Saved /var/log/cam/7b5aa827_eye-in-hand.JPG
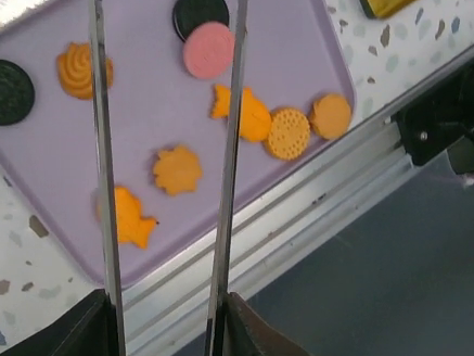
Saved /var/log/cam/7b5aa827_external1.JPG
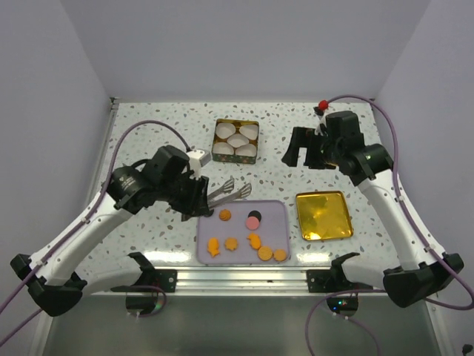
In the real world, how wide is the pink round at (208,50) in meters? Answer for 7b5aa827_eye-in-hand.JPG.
0.042 meters
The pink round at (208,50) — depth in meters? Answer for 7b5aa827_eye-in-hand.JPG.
0.336 meters
